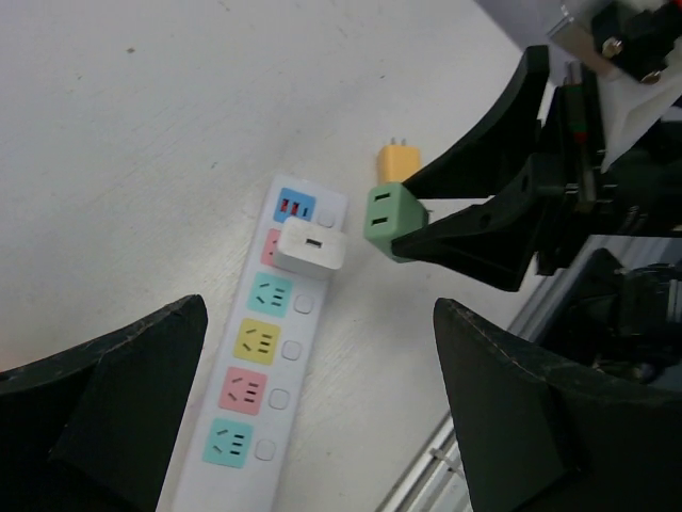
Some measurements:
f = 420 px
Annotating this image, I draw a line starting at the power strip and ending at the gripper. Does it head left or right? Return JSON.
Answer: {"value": "right"}
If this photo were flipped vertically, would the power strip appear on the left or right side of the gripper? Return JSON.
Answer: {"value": "left"}
